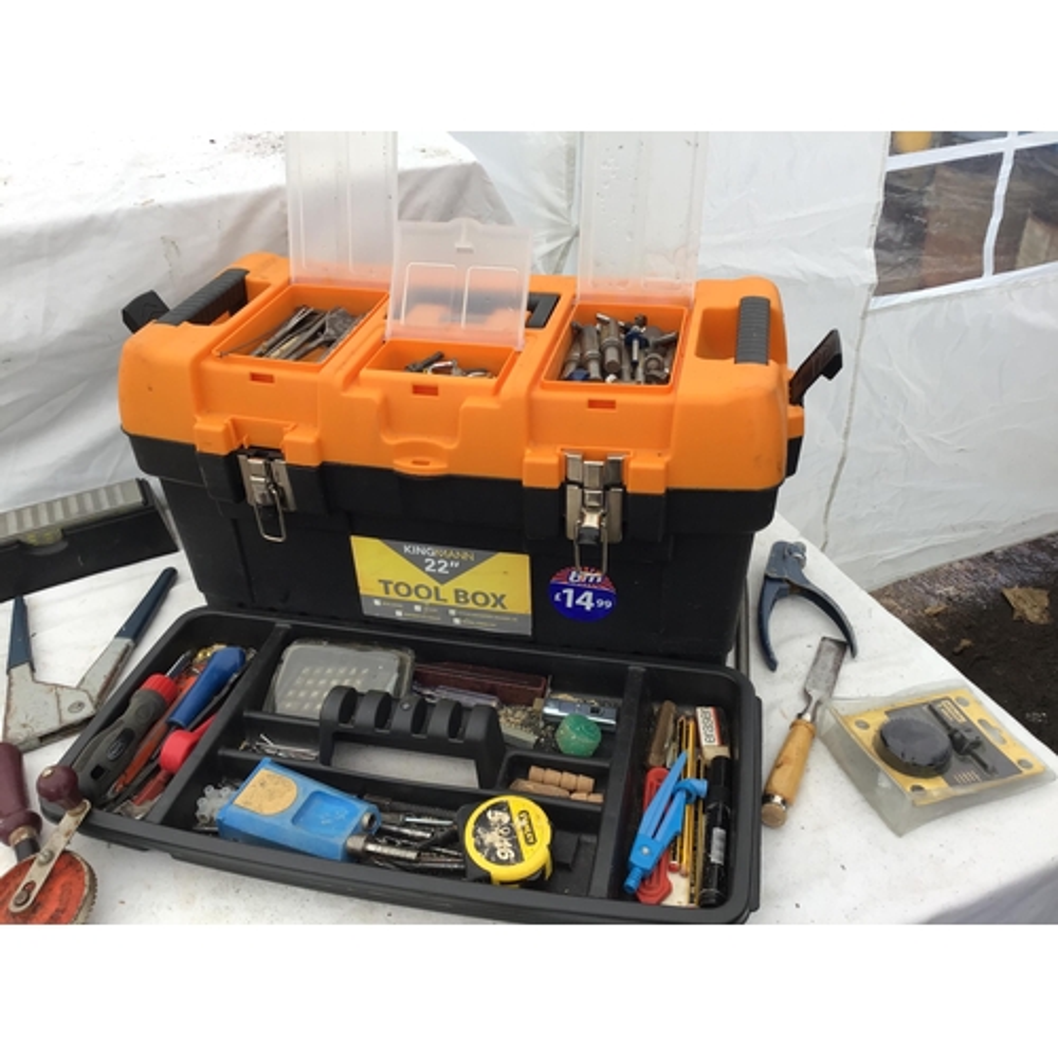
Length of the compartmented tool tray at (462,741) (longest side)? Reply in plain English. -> It's 470mm long.
